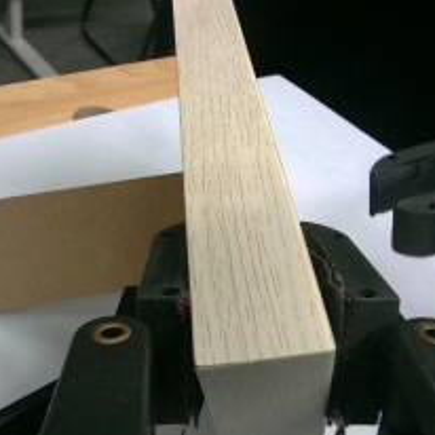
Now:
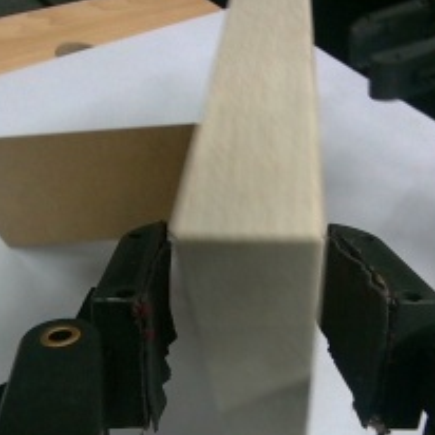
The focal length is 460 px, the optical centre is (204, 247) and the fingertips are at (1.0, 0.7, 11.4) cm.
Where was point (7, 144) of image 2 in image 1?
out of view
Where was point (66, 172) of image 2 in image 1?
[21, 236]
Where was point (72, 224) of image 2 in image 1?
[36, 288]
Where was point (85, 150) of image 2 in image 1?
[39, 213]
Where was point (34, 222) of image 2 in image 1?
out of view
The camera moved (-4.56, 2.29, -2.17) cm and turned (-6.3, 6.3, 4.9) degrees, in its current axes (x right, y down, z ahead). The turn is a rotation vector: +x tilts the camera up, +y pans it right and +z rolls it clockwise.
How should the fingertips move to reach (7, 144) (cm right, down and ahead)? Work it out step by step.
In image 1: out of view, so can't triangulate
Estimated depth ≈ 21.4 cm
Right of the camera = (x − centre x) × depth ÷ focal length = (7 − 204) × 21.4 ÷ 460 = -9.2 cm
Down from the camera = (y − centre y) × depth ÷ focal length = (144 − 247) × 21.4 ÷ 460 = -4.8 cm
Offset = (right, down, depth) − fingertips = (-9.2, -4.8, 21.4) − (1.0, 0.7, 11.4) = (-10.2, -5.5, 10.0) cm
Between the fingers? no
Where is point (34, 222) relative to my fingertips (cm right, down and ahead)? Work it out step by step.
In image 1: out of view, so can't triangulate
Estimated depth ≈ 24.1 cm
Right of the camera = (x − centre x) × depth ÷ focal length = (34 − 204) × 24.1 ÷ 460 = -8.9 cm
Down from the camera = (y − centre y) × depth ÷ focal length = (222 − 247) × 24.1 ÷ 460 = -1.3 cm
Offset = (right, down, depth) − fingertips = (-8.9, -1.3, 24.1) − (1.0, 0.7, 11.4) = (-9.9, -2.0, 12.7) cm
Between the fingers? no
